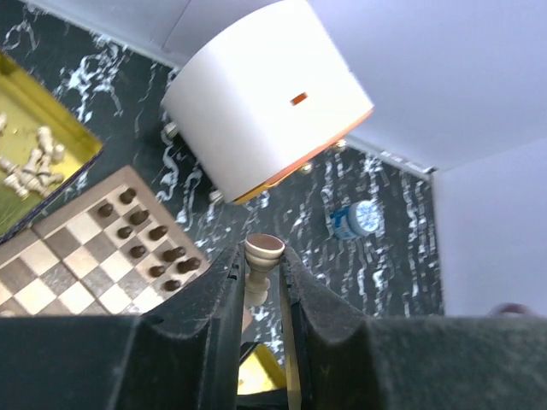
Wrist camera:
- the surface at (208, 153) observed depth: 478 mm
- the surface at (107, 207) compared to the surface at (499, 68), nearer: the surface at (107, 207)
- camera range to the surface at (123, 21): 558 mm
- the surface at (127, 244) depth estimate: 474 mm
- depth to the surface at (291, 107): 413 mm
